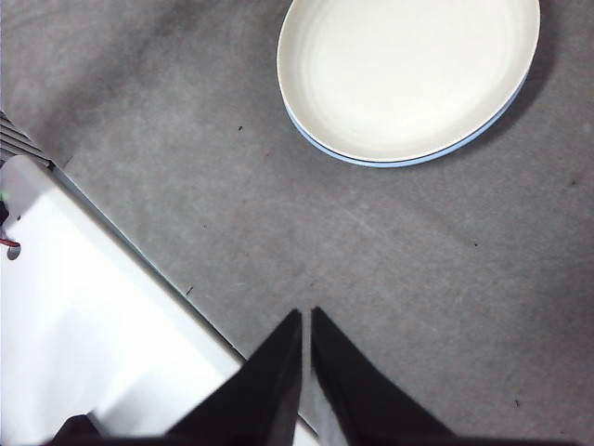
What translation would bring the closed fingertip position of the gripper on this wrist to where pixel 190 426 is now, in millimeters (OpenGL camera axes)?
(-20, -4, 54)

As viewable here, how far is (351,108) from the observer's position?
1.171 ft

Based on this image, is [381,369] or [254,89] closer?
[381,369]

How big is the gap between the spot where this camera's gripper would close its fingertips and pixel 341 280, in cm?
21.0

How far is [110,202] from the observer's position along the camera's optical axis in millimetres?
428

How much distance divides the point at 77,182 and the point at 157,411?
0.25 meters

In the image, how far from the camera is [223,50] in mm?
429

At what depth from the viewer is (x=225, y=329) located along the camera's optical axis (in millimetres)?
352

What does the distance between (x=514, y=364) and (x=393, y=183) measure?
15.4 cm

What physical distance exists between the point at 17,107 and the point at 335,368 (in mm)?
584

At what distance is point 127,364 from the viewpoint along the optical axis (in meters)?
0.37

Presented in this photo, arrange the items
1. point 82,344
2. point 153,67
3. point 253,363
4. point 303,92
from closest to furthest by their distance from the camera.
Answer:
point 253,363 → point 303,92 → point 82,344 → point 153,67

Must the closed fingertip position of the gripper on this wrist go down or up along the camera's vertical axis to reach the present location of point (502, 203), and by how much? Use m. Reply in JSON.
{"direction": "up", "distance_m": 0.043}

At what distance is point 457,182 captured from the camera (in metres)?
0.32

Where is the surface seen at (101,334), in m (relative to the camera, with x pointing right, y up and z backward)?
(-0.188, -0.104, -0.390)

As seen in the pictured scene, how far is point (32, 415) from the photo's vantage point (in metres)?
0.40

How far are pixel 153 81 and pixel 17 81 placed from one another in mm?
216

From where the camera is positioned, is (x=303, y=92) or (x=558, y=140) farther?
(x=303, y=92)

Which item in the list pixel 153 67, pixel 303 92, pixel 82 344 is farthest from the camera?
pixel 153 67

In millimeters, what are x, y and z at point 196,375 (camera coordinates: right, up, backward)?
(-90, -128, -349)

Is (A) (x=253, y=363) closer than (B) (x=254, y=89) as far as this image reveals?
Yes

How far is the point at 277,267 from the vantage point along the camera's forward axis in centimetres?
35.1

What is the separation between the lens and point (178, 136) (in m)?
0.42

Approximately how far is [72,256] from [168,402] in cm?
18.2

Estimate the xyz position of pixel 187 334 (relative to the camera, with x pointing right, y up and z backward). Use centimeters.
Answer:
(-10.0, -9.7, -36.1)

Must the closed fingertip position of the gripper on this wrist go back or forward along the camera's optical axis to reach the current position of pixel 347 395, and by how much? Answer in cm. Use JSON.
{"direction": "back", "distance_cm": 4.6}

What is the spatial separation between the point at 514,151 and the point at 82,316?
0.41 meters
